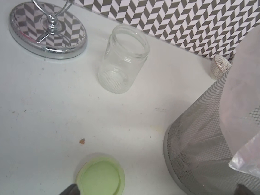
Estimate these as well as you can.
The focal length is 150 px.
the pale green lid at (100,182) ahead of fingertips along the tool axis: 11.6 cm
the pale green lid at (100,182) side relative to gripper (left/right): left
